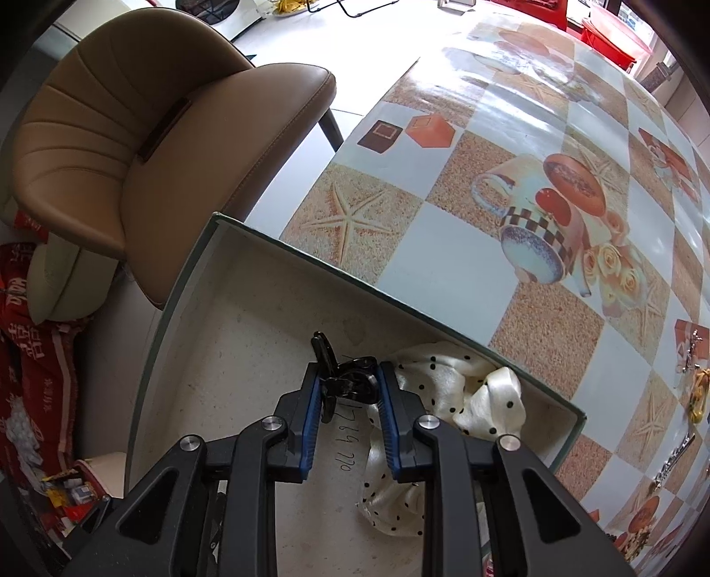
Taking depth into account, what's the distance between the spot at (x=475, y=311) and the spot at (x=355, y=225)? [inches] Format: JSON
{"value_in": 3.1}
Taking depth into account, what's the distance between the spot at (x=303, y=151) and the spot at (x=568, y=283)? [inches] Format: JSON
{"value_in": 35.8}
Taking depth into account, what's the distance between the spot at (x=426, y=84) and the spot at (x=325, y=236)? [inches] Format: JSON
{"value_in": 5.6}
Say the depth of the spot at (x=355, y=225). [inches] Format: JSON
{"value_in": 5.8}
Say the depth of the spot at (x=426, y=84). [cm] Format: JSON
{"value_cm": 14.6}
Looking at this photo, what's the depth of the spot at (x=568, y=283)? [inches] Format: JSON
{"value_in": 4.6}
